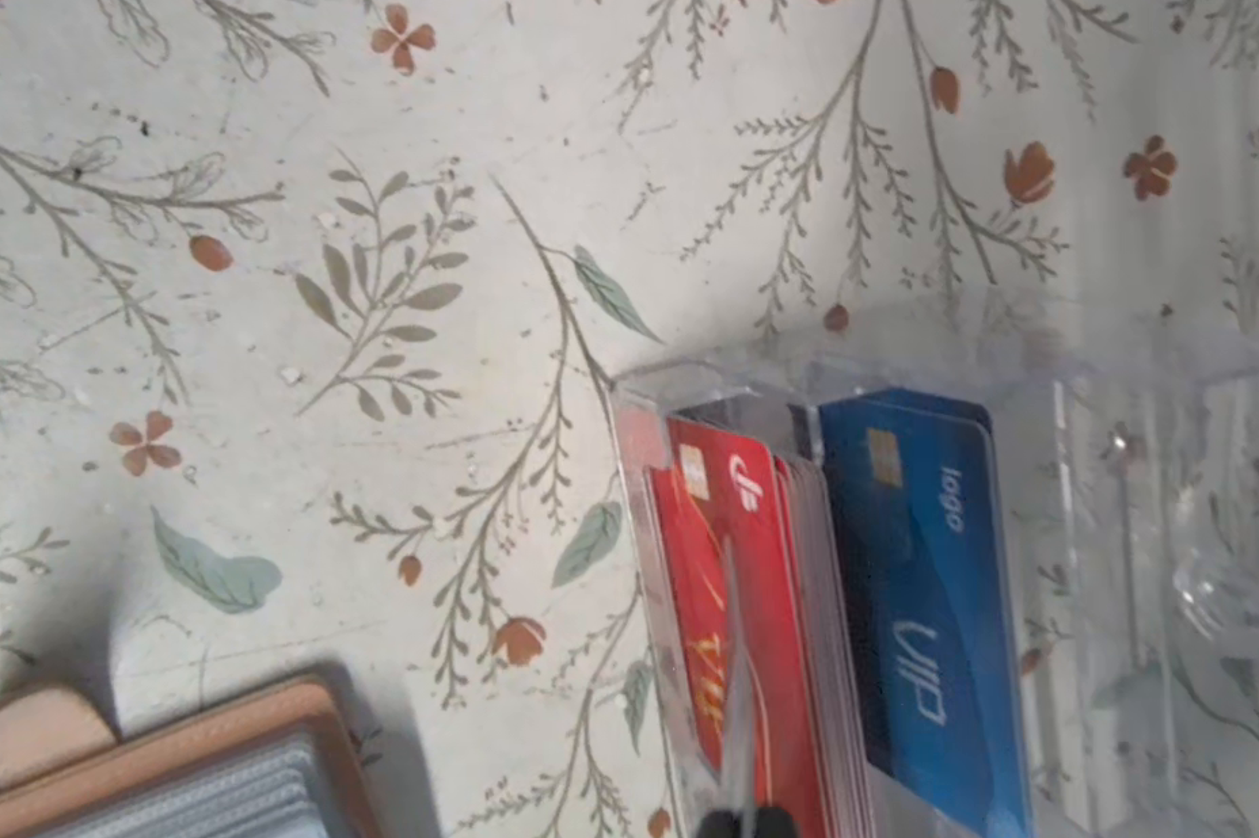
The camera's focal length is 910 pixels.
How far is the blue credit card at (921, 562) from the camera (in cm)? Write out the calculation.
Physical size ≈ 8.9 cm
Endpoints: (900, 390), (953, 820)
Size in the image = √((953 − 900)² + (820 − 390)²) = 433 px
Distance from the camera = focal length × physical size / size in the image = 910 × 8.9 / 433 = 18.7 cm
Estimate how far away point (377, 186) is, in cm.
19.2
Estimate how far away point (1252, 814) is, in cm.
30.8
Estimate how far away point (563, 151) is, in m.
0.20
